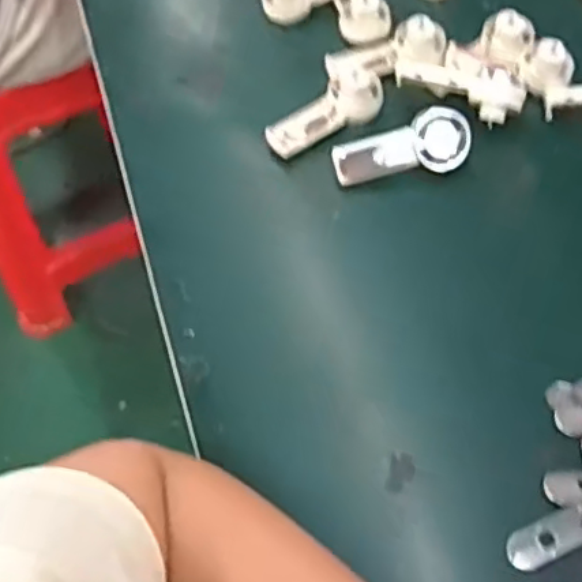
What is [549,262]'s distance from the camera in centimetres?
51.1

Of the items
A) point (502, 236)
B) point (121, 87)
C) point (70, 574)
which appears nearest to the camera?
point (70, 574)

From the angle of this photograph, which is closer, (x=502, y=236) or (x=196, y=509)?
(x=196, y=509)

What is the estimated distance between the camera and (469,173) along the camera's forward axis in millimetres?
536

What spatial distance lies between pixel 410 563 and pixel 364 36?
15.57 inches

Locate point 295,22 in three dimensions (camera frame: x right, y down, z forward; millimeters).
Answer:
(4, -219, 637)

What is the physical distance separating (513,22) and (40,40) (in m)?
0.601

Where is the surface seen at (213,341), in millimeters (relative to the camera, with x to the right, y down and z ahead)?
(-53, 35, 542)

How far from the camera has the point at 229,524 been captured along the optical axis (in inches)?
13.90

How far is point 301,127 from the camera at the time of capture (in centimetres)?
56.4

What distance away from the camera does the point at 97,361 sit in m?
1.317

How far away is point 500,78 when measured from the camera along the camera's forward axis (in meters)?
0.544

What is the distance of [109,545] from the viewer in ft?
0.989

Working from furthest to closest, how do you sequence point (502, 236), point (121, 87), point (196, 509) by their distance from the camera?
point (121, 87), point (502, 236), point (196, 509)

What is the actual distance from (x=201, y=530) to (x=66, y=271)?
955mm

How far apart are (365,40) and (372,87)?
68mm

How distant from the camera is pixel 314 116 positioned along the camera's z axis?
56.9cm

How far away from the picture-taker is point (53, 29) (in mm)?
947

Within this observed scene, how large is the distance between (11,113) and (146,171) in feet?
1.876

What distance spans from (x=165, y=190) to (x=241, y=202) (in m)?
0.053

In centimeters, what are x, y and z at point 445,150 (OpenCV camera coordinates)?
(10.6, -9.6, 52.6)

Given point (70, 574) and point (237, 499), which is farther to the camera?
point (237, 499)
